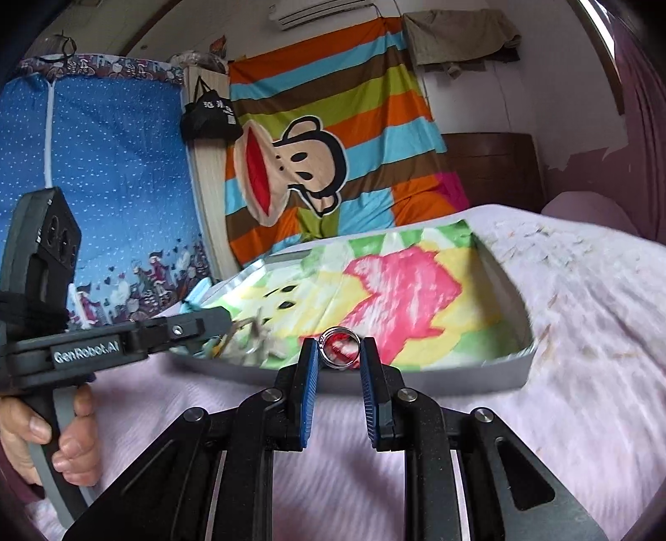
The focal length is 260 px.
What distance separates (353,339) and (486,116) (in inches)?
64.68

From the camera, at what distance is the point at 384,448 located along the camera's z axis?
0.064 metres

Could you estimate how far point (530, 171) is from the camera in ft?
3.665

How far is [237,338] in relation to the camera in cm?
21.5

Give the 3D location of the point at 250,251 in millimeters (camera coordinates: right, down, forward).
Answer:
(-450, -106, 1358)

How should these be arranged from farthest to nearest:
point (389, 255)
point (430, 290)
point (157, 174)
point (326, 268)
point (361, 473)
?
point (157, 174) > point (326, 268) > point (389, 255) > point (430, 290) > point (361, 473)

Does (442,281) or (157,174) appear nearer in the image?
(442,281)

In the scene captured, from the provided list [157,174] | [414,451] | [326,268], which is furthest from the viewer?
[157,174]

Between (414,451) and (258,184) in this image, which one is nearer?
(414,451)

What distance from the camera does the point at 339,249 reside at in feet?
1.236

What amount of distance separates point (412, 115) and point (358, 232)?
2.537 ft

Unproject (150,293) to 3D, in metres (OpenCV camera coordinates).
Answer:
(-0.704, 0.082, 0.806)

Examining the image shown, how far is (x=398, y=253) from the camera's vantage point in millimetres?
334

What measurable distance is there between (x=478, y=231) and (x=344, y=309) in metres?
0.228

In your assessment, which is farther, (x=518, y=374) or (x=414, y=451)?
(x=518, y=374)

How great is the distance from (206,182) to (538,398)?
1485 millimetres

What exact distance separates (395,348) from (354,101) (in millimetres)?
1555

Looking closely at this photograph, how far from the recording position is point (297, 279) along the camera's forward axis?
37.3 cm

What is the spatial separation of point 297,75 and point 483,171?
1298 millimetres

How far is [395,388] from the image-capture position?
0.273 ft

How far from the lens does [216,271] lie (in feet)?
4.262

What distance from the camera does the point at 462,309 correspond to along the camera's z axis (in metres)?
0.213

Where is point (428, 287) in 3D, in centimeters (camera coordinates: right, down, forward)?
(10.3, 1.8, 26.5)
